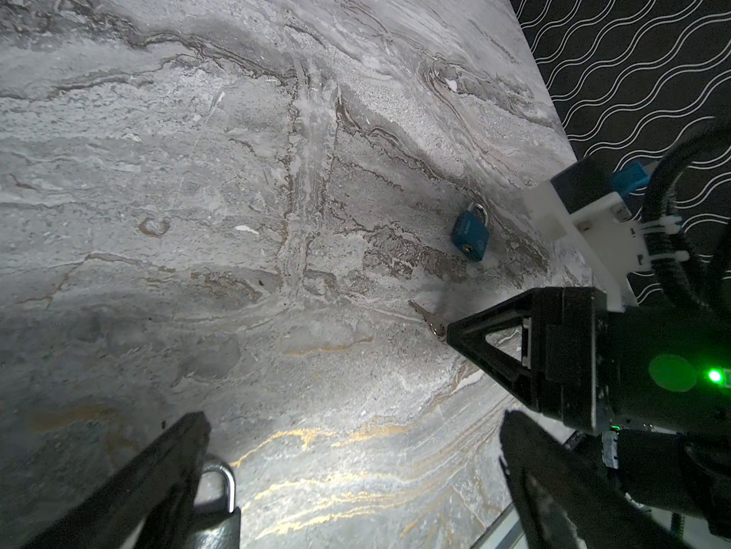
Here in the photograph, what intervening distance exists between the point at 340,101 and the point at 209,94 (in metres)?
0.11

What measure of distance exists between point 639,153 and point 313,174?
575 mm

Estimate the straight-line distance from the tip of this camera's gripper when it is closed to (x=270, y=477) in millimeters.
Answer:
109

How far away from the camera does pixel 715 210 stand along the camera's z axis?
0.46 metres

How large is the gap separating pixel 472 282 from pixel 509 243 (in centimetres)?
9.1

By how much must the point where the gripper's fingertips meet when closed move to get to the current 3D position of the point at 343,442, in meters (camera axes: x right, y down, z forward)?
(-0.011, 0.054, 0.104)

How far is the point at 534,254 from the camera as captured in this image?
1.264ft

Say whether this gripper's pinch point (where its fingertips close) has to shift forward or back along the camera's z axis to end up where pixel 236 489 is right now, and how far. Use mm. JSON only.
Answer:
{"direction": "forward", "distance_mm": 68}

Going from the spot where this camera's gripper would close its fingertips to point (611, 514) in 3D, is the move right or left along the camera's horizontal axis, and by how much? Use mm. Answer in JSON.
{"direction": "right", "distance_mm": 50}

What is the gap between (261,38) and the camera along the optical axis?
241 mm

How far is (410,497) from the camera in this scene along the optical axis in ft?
0.71

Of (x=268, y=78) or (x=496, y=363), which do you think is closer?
(x=496, y=363)

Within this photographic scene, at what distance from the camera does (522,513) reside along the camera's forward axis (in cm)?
9.0

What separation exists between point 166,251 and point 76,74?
0.357ft

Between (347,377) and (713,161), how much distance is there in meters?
0.60

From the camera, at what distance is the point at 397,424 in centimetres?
22.5

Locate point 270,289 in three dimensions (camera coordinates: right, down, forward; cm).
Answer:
(-6.2, 0.9, 19.8)

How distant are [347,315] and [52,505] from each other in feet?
0.54

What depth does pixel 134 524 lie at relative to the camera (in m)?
0.07

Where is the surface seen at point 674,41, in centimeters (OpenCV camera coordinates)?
(46.2, -32.5, 45.6)

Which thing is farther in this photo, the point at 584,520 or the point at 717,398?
the point at 717,398

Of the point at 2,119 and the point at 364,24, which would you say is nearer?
the point at 2,119

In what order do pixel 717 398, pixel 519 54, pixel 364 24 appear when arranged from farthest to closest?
pixel 519 54 → pixel 364 24 → pixel 717 398

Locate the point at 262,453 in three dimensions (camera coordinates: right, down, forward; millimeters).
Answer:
(-58, 93, 174)

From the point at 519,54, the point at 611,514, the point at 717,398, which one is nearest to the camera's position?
the point at 611,514

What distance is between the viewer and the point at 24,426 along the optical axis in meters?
0.13

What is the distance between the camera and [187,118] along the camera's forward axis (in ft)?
0.64
